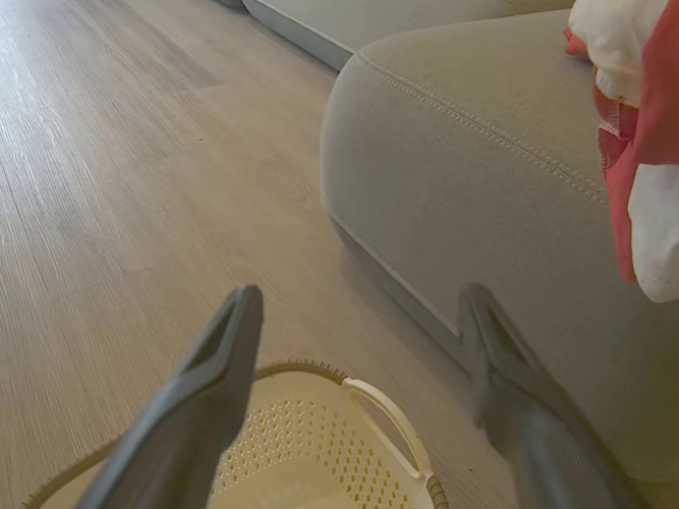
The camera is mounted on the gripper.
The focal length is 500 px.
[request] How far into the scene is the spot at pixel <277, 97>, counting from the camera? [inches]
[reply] around 49.6 in
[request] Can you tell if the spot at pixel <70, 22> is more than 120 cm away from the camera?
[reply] yes
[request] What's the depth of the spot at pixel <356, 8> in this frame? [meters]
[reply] around 1.153 m
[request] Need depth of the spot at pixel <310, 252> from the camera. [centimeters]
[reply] around 82.2 cm
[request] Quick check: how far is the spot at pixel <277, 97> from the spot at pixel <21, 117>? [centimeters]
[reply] around 56.3 cm
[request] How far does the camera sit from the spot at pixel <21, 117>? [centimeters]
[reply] around 110.7 cm
